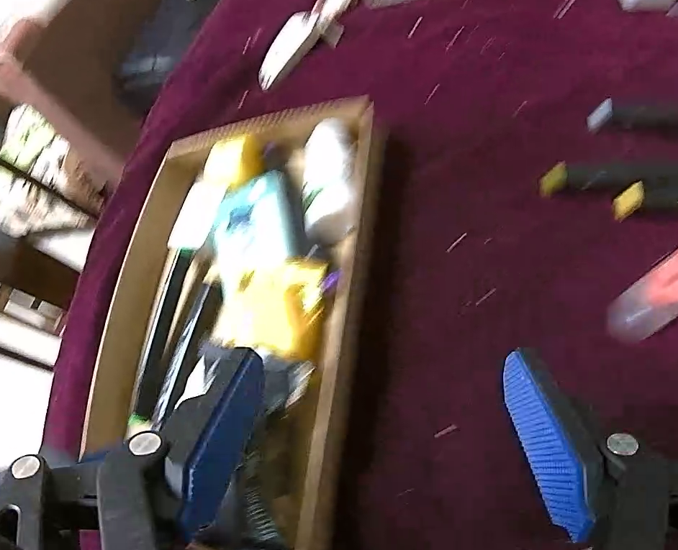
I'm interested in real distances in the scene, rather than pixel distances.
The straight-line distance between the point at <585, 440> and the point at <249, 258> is two hundred thirty-four millimetres.
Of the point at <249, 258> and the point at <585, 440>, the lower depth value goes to the point at <585, 440>.
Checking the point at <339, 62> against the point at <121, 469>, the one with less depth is the point at <121, 469>.
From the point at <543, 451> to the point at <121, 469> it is eighty-nine millimetres.
